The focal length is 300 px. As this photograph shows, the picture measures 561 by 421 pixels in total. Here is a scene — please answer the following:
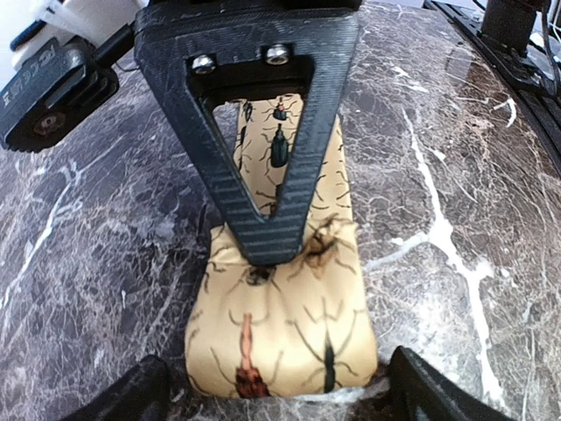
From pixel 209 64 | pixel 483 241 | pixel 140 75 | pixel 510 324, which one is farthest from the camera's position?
pixel 140 75

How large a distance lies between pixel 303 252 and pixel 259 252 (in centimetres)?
1.3

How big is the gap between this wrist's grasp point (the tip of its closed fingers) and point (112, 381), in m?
0.070

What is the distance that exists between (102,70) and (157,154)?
8.3cm

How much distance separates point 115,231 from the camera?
14.2 cm

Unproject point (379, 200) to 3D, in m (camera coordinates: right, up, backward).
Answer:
(0.052, 0.006, -0.142)

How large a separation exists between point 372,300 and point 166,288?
0.285 ft

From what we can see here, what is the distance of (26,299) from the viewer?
0.120 m

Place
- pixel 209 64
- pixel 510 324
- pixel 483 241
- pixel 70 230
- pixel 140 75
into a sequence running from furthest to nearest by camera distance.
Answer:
pixel 140 75
pixel 70 230
pixel 483 241
pixel 510 324
pixel 209 64

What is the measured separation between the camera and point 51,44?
77 millimetres

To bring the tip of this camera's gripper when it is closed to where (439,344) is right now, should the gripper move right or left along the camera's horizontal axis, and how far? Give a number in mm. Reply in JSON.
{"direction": "right", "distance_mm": 63}

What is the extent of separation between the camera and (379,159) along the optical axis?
0.519 feet

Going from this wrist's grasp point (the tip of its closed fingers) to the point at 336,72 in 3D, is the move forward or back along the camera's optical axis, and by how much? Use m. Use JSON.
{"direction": "back", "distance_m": 0.017}

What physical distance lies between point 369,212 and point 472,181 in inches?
2.75

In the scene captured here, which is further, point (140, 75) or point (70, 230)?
point (140, 75)

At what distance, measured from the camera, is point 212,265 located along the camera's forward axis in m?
0.093

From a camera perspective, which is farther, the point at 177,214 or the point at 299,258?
the point at 177,214

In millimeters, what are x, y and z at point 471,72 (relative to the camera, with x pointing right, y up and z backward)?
(189, 133, -222)

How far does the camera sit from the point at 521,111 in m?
0.185

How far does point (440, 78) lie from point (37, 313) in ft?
1.070

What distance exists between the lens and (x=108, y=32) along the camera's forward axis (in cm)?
9.2

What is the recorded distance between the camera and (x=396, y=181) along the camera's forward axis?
0.484ft

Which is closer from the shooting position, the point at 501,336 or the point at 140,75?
the point at 501,336

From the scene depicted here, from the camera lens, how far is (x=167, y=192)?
0.508 feet

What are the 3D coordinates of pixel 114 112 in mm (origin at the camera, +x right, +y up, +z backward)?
(-129, 81, -213)

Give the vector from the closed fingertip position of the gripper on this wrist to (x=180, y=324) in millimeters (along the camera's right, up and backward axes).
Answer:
(-40, 8, -20)
